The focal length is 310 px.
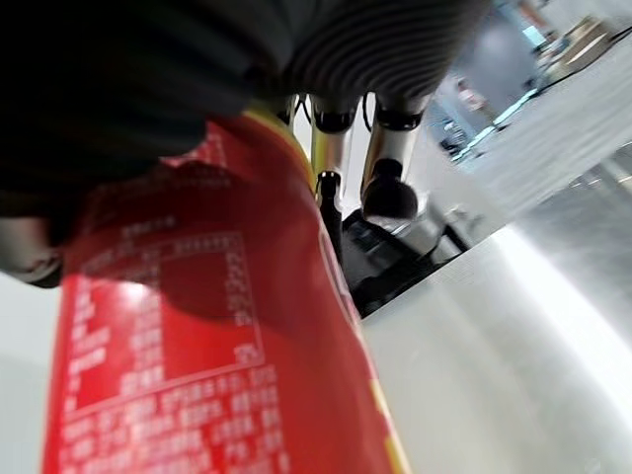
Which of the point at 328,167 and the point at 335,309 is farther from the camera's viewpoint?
the point at 328,167

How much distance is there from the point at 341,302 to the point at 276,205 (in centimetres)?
2.7

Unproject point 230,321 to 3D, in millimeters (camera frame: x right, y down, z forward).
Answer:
(-14, 14, 63)

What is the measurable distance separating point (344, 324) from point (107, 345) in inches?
1.88

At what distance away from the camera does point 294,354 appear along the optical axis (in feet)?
0.20

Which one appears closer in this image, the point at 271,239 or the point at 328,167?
the point at 271,239

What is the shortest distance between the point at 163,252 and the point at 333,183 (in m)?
0.09

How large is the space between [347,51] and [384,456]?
0.09 metres

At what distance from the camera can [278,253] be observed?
0.216ft

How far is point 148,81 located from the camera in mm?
56

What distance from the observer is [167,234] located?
6.8 centimetres

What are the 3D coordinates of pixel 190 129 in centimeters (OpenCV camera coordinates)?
(-2.5, -2.7, 6.9)

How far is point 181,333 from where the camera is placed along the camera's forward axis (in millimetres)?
60

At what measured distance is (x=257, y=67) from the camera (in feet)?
0.21

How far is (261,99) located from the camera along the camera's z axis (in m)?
0.09

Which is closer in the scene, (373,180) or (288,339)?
(288,339)

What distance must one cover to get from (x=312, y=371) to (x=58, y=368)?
0.05 metres

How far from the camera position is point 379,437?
0.07 m

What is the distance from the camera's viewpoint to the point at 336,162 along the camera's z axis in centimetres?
13.2

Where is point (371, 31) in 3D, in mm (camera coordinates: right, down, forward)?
(15, -45, 64)
